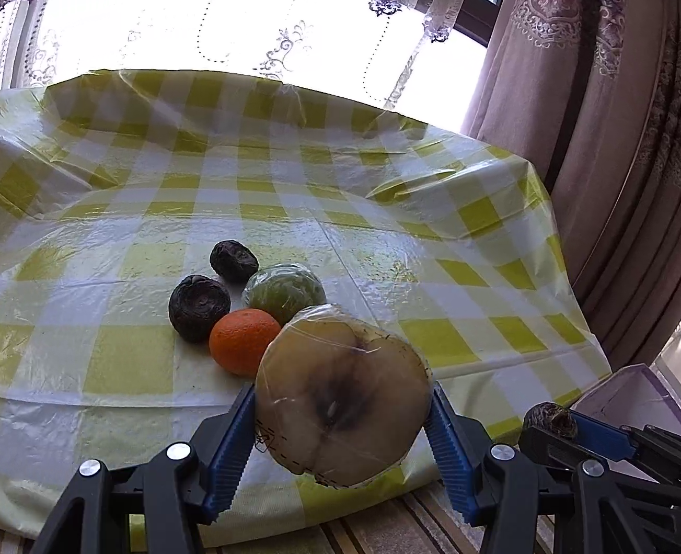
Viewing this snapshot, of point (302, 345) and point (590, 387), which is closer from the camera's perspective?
point (302, 345)

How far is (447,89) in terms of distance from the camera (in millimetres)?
649

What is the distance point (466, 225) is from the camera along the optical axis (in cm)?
47.8

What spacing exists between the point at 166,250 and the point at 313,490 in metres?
0.235

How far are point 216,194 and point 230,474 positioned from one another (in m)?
0.392

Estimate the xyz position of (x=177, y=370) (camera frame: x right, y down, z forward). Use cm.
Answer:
(-9.4, 5.2, 16.3)

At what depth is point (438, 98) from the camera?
2.161 ft

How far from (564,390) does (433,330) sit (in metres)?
0.145

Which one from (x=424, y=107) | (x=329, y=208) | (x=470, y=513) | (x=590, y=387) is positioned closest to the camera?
(x=470, y=513)

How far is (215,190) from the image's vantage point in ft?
1.357

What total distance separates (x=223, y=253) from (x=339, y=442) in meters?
0.174

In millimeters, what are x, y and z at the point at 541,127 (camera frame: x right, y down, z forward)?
(331, -259, 422)

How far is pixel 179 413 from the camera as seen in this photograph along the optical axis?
142 millimetres

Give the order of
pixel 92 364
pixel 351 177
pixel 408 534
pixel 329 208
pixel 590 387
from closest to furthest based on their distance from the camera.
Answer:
pixel 408 534
pixel 92 364
pixel 590 387
pixel 329 208
pixel 351 177

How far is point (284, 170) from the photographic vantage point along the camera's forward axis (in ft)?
1.708

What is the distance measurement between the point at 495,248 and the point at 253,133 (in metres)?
0.466

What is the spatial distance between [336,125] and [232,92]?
22.5 cm

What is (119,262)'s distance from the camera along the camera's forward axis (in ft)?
0.757

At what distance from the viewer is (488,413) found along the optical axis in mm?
194

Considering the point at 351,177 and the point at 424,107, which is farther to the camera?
the point at 424,107

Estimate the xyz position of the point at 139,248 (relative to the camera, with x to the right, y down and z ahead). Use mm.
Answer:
(-184, -30, 255)

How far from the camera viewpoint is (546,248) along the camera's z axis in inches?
15.95

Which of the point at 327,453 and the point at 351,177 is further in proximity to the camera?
the point at 351,177
